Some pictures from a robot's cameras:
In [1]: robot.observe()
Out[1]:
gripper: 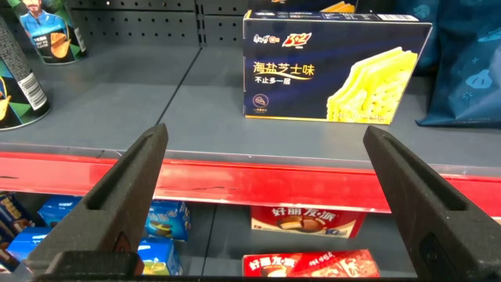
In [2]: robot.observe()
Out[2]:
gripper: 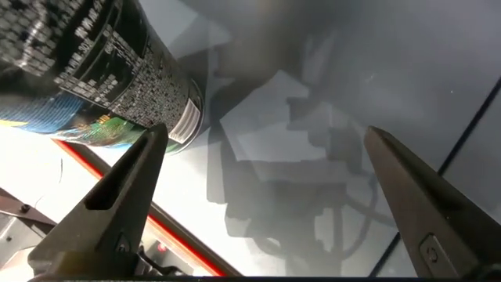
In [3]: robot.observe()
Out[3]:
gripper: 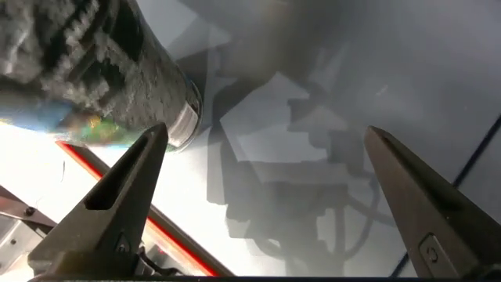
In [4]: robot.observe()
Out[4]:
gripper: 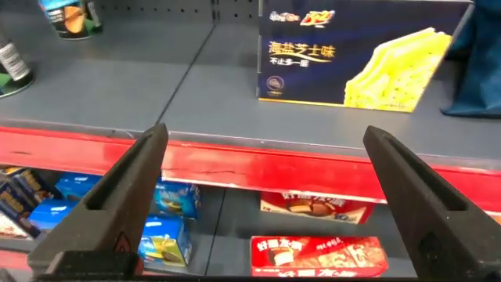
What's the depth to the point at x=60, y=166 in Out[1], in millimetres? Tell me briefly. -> Estimated at 253 mm.
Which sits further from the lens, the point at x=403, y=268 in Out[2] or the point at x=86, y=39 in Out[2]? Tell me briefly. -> That's the point at x=403, y=268 in Out[2].
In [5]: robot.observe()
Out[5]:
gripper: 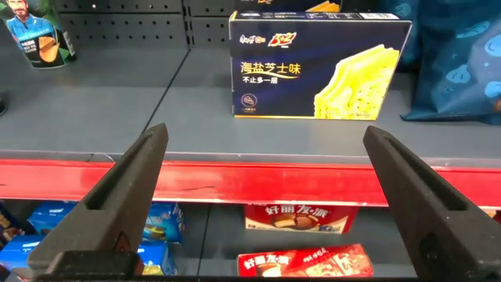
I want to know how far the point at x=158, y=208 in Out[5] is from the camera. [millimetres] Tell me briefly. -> Depth: 539 mm.
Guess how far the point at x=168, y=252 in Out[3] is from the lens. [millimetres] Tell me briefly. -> Maybe 197 mm.
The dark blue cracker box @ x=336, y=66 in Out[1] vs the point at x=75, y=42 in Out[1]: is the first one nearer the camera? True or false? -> true
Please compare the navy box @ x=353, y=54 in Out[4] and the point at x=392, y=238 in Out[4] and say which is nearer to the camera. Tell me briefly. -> Pretty sure it's the navy box @ x=353, y=54 in Out[4].
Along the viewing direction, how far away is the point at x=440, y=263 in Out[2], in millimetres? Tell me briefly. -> About 74 mm.
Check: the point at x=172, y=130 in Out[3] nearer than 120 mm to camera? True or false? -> false
